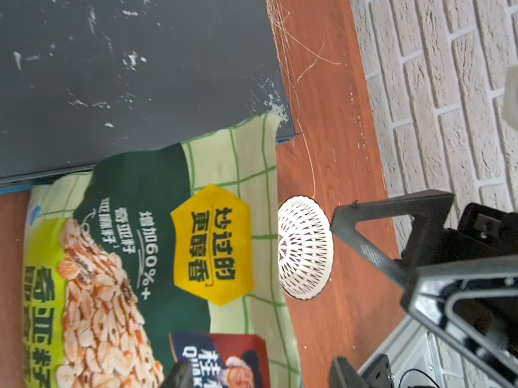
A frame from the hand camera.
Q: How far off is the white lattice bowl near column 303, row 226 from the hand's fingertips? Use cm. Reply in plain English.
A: From the fingertips, the distance to the white lattice bowl comes to 32.2 cm.
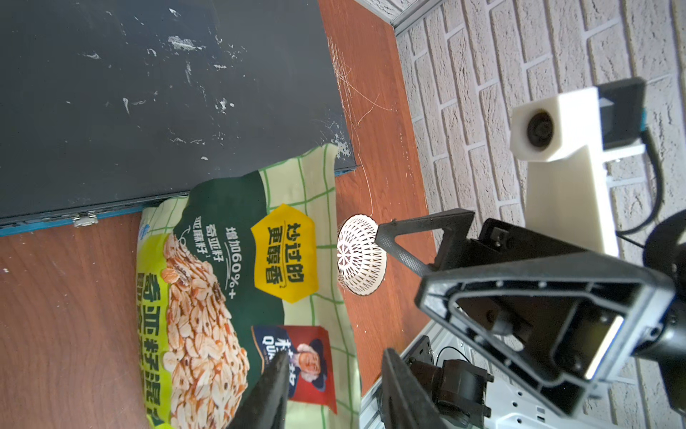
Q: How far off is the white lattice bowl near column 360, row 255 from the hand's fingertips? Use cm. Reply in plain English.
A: From the fingertips, the distance to the white lattice bowl comes to 31.5 cm.
